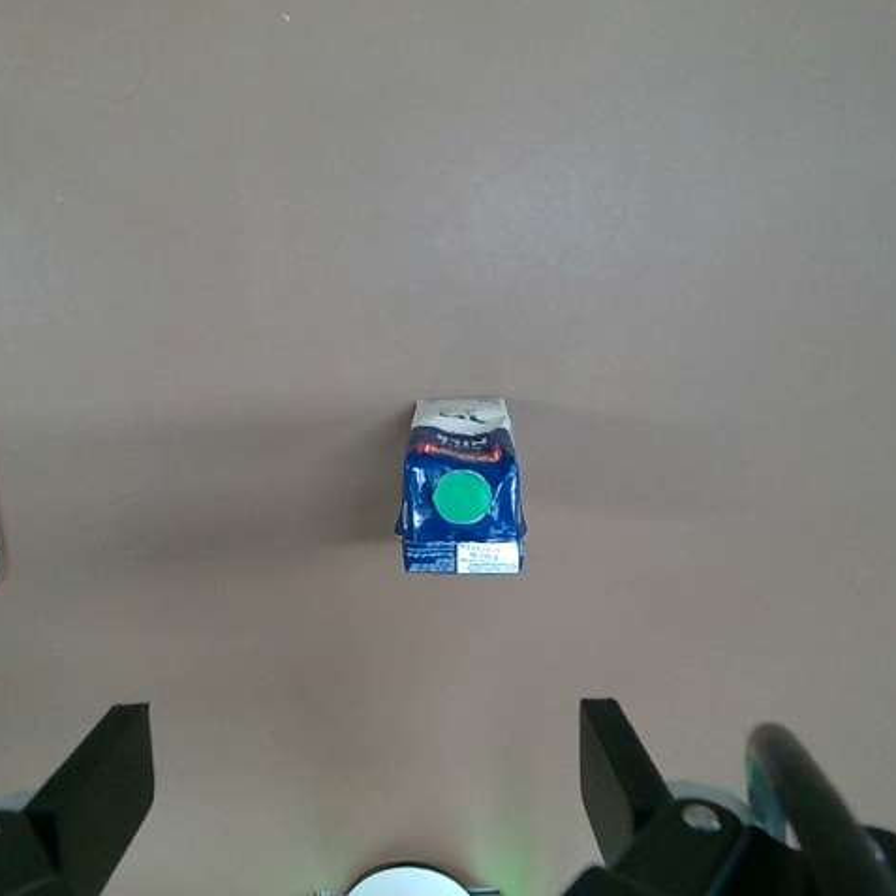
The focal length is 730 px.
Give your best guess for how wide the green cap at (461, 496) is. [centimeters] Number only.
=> 3
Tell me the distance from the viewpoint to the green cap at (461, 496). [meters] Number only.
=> 0.44
